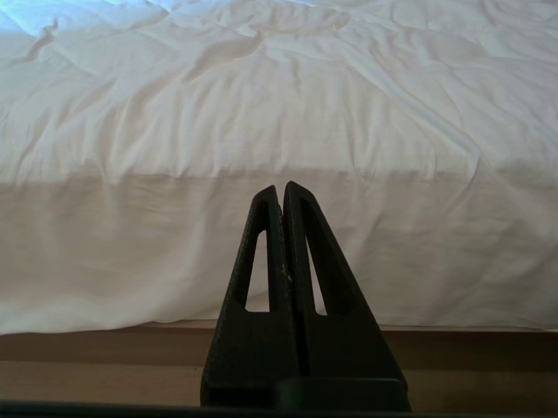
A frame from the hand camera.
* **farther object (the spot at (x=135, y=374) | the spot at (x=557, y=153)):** spot at (x=135, y=374)
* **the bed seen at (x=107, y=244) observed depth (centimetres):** 39.2
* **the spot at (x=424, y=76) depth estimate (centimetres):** 43.2
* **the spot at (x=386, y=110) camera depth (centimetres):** 38.9
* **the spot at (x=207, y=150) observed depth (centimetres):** 35.6
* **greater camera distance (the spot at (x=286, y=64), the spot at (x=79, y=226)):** spot at (x=286, y=64)
